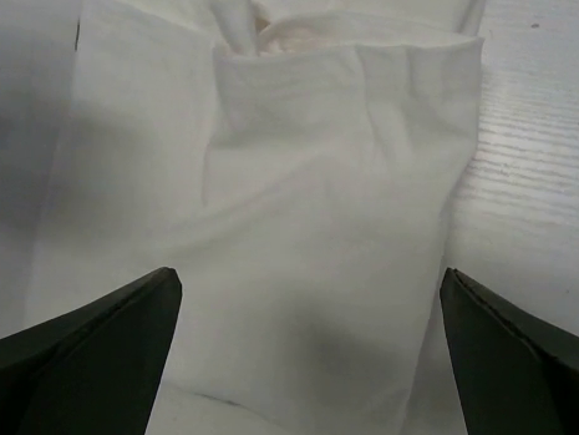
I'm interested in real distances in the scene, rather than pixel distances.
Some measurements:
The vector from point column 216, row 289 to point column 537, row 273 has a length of 6.6in.
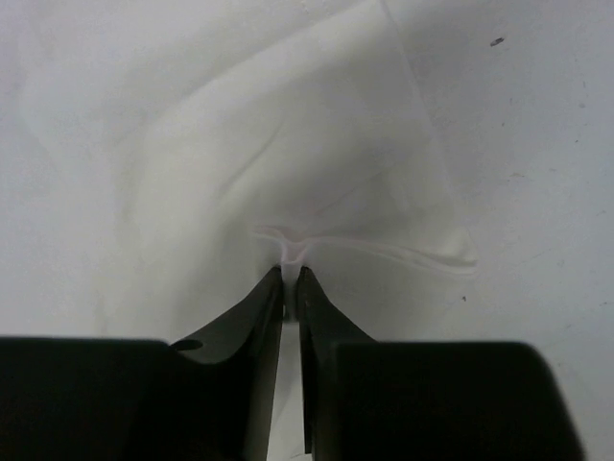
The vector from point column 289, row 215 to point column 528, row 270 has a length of 4.0in.
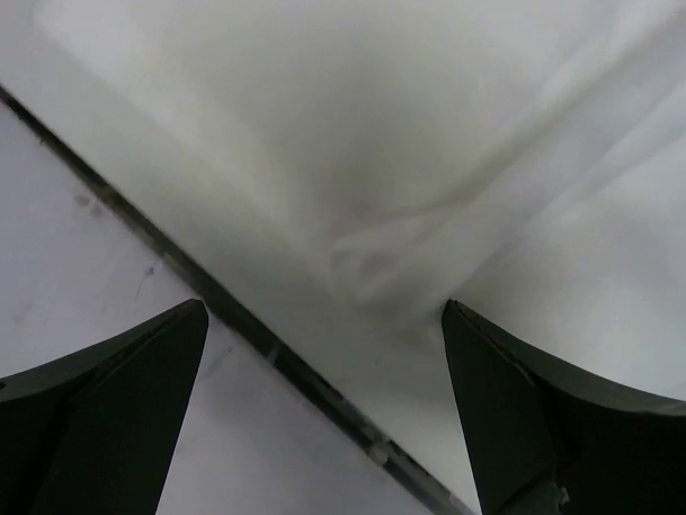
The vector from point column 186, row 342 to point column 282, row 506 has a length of 5.3in.
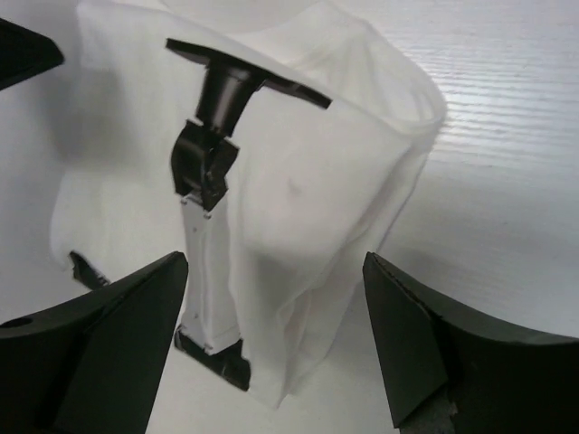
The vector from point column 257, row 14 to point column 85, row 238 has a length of 9.4in.
